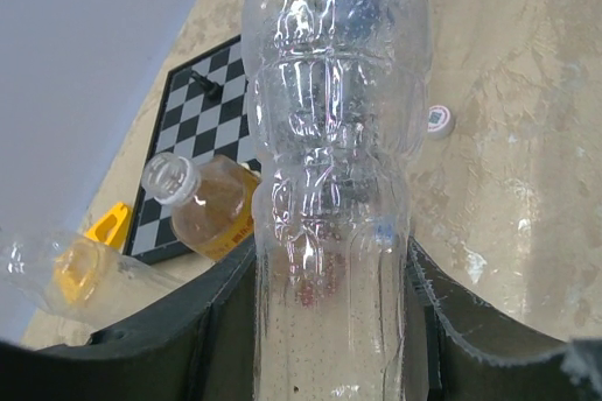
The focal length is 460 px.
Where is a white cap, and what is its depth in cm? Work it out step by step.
Location: (441, 124)
Opposite edges: (440, 138), (442, 107)
Span in pixels = √((442 − 440)² + (138 − 107)²) = 31 px
Actual span ≈ 2.9 cm
Depth = focal length × actual span ÷ span in pixels = 460 × 2.9 ÷ 31 = 43.0 cm
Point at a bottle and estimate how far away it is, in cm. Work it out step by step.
Location: (208, 196)
Opposite edges: (176, 235), (225, 157)
Span in pixels = √((225 − 176)² + (235 − 157)²) = 92 px
Actual span ≈ 5.9 cm
Depth = focal length × actual span ÷ span in pixels = 460 × 5.9 ÷ 92 = 29.5 cm
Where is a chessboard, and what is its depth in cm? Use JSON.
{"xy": [201, 124], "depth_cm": 56.6}
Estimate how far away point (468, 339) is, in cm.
7.1
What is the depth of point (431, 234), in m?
0.37
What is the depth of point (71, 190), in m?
0.65
